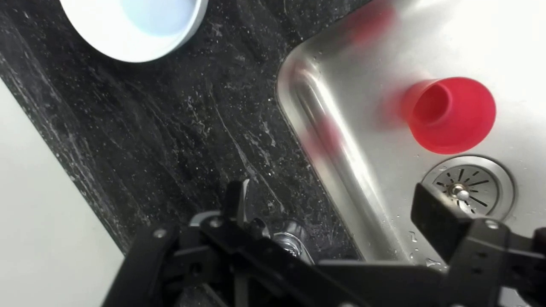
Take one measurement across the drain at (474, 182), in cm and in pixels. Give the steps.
Actual size ≈ 10.8 cm
Edges: (444, 161), (510, 208)
Size in pixels = √((510 - 444)² + (208 - 161)²) = 81 px
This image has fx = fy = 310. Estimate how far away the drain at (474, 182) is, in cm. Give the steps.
Distance from the camera = focal length × actual size / size in pixels = 310 × 10.8 / 81 = 41.3 cm
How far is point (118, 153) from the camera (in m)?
0.252
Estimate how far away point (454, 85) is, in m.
0.349
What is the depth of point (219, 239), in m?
0.105
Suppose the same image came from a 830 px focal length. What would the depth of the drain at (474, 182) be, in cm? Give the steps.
Distance from the camera = focal length × actual size / size in pixels = 830 × 10.8 / 81 = 110.7 cm
